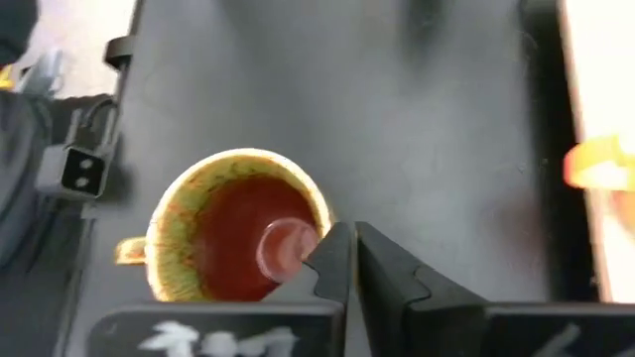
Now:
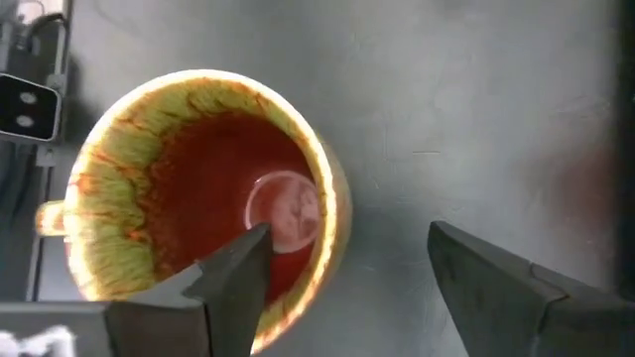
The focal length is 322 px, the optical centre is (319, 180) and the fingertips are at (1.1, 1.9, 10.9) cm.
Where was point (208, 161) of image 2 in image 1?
[236, 209]
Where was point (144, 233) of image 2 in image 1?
[192, 261]
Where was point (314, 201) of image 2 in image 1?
[311, 241]
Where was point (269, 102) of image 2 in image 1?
[286, 168]
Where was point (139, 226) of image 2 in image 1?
[189, 256]
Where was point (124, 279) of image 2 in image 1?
[182, 291]
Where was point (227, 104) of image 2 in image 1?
[257, 170]
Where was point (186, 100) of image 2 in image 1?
[231, 168]
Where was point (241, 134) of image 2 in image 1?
[261, 190]
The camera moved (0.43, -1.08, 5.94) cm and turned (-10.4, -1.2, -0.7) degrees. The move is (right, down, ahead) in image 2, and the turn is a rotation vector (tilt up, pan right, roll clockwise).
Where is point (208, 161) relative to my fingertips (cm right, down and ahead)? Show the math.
Same point in image 1: (236, 209)
Lens distortion: small
Without the rotation = (236, 209) rotated by (10.4, 1.2, 0.7) degrees = (243, 149)
Shift in x = 243 - 208 = 35 px
Pixels from centre = 243 - 319 = -76 px
Depth = (focal length * move right - pixels from centre * move ahead) / shift = (322 * 0.43 - (-76) * 5.94) / 35 = (138.46 - (-451.44)) / 35 = 589.9 / 35 = 16.9 cm
Right of the camera = (x - centre x) * depth / focal length = (208 - 319) * 16.9 / 322 = -5.8 cm
Down from the camera = (y - centre y) * depth / focal length = (161 - 180) * 16.9 / 322 = -1.0 cm
Offset = (right, down, depth) - fingertips = (-5.8, -1.0, 16.9) - (1.1, 1.9, 10.9) = (-6.9, -2.9, 6.0) cm
Between the fingers? no
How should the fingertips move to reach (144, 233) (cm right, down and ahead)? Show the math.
Same point in image 1: (192, 261)
Lens distortion: small
Without the rotation = (192, 261) rotated by (10.4, 1.2, 0.7) degrees = (203, 199)
Shift in x = 203 - 144 = 59 px
Pixels from centre = 203 - 319 = -116 px
Depth = (focal length * move right - pixels from centre * move ahead) / shift = (322 * 0.43 - (-116) * 5.94) / 59 = (138.46 - (-689.04)) / 59 = 827.5 / 59 = 14.0 cm
Right of the camera = (x - centre x) * depth / focal length = (144 - 319) * 14.0 / 322 = -7.6 cm
Down from the camera = (y - centre y) * depth / focal length = (233 - 180) * 14.0 / 322 = 2.3 cm
Offset = (right, down, depth) - fingertips = (-7.6, 2.3, 14.0) - (1.1, 1.9, 10.9) = (-8.7, 0.4, 3.1) cm
Between the fingers? no
